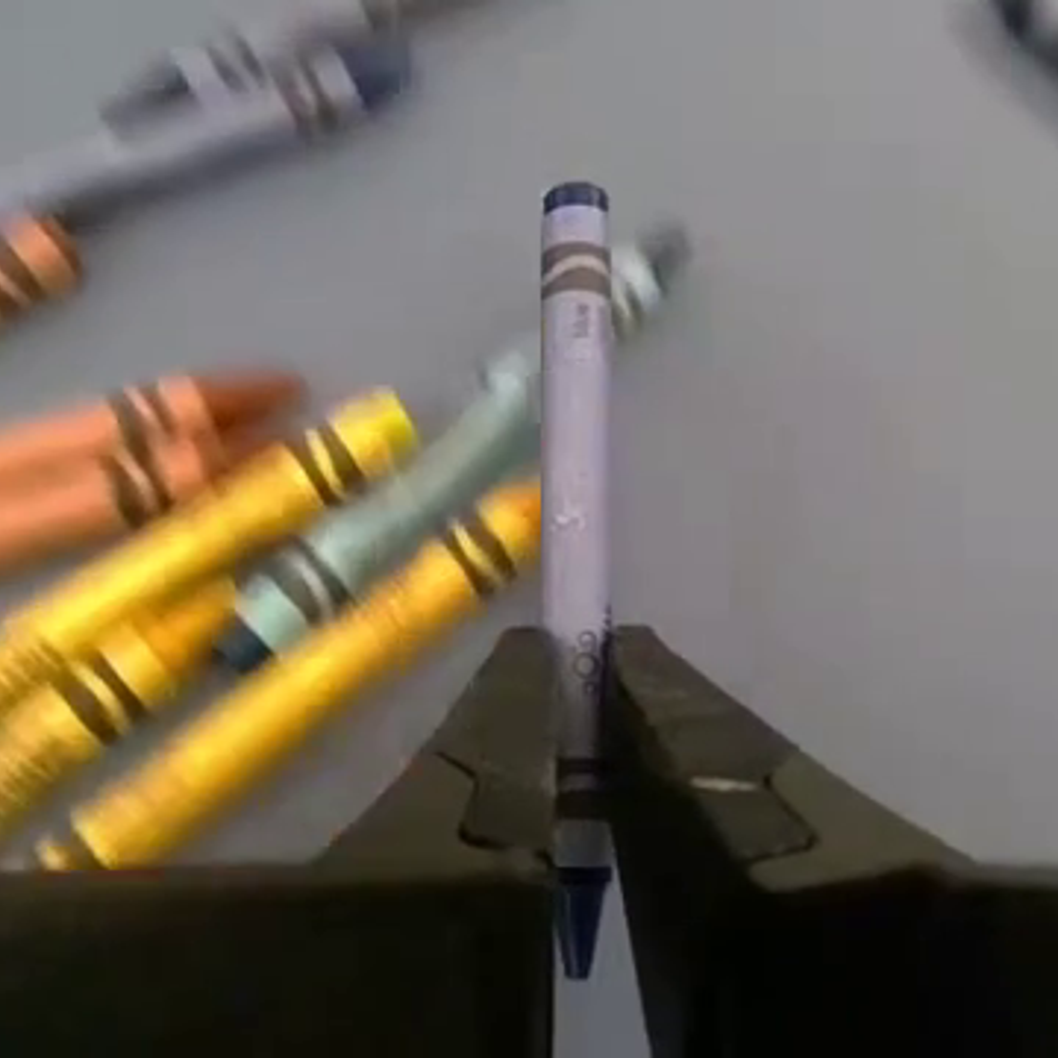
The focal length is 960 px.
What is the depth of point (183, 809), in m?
0.11
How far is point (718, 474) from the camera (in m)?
0.14
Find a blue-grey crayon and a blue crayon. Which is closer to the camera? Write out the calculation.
Blue-grey crayon: at (77, 180), depth ≈ 13.8 cm
Blue crayon: at (574, 233), depth ≈ 11.5 cm
Compare the depths: 11.5 < 13.8
Closer: blue crayon
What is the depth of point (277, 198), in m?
0.14
